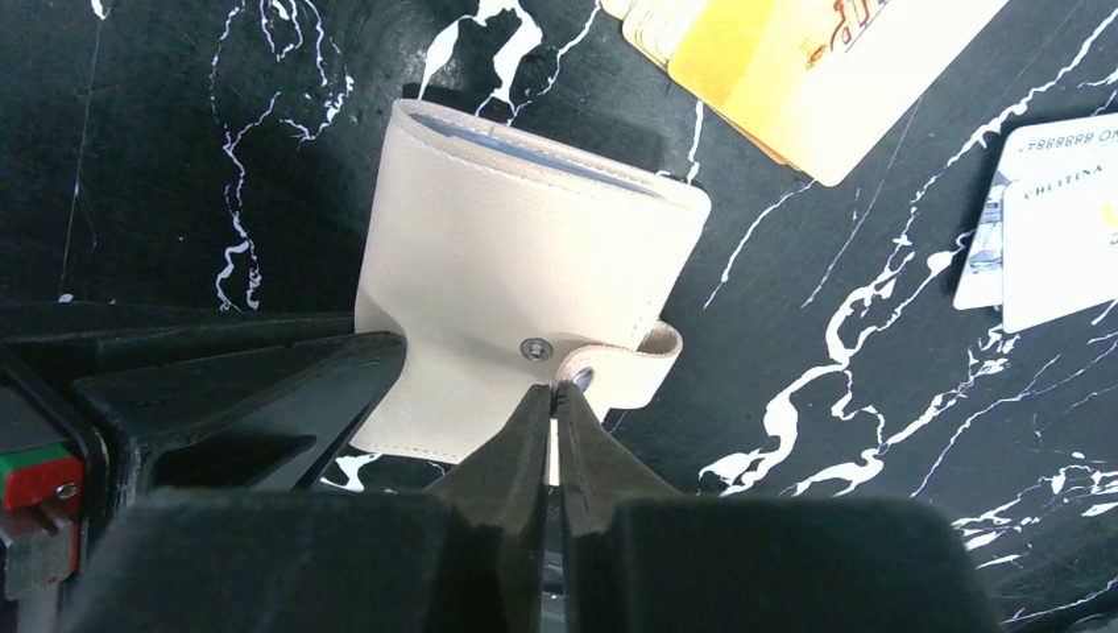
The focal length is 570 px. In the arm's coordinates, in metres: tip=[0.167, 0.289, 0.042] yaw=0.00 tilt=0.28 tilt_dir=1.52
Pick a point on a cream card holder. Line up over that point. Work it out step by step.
Cream card holder: at (533, 238)
Where the gripper would land: (552, 368)
Gap right in the picture ≈ -0.004 m
Gap up in the picture ≈ 0.040 m
Picture right, in the arm's axes = (cos(yaw), sin(yaw)) = (cos(0.00), sin(0.00)) = (1.000, 0.000)
Picture up, in the arm's axes = (-sin(yaw), cos(yaw)) = (0.000, 1.000)
Move = gap right × picture right + gap up × picture up = -0.004 × (1.000, 0.000) + 0.040 × (0.000, 1.000) = (-0.004, 0.040) m
Goal = tip + move = (0.167, 0.289) + (-0.004, 0.040) = (0.163, 0.329) m
Distance to move = √((-0.004)² + 0.040²) = 0.040 m
Lined up before the move (within 0.02 m)? 0.040 ≥ 0.02, so no
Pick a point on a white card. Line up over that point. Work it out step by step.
White card: at (1058, 207)
Where the gripper would land: (552, 368)
Gap right in the picture ≈ 0.134 m
Gap up in the picture ≈ 0.041 m
Picture right, in the arm's axes = (cos(yaw), sin(yaw)) = (cos(0.00), sin(0.00)) = (1.000, 0.000)
Picture up, in the arm's axes = (-sin(yaw), cos(yaw)) = (0.000, 1.000)
Move = gap right × picture right + gap up × picture up = 0.134 × (1.000, 0.000) + 0.041 × (0.000, 1.000) = (0.134, 0.041) m
Goal = tip + move = (0.167, 0.289) + (0.134, 0.041) = (0.301, 0.330) m
Distance to move = √(0.134² + 0.041²) = 0.140 m
Lined up before the move (within 0.02 m)? 0.140 ≥ 0.02, so no
